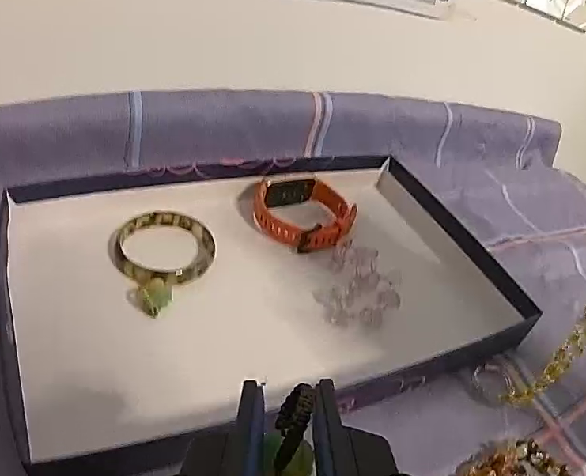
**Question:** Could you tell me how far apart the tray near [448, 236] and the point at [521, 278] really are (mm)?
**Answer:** Around 75 mm, point to point.

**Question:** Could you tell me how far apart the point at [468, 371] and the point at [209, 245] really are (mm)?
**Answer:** Around 174 mm, point to point.

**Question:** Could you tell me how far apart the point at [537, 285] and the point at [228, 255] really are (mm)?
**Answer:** Around 245 mm, point to point.

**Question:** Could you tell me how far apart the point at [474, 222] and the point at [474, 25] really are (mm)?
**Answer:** Around 237 mm, point to point.

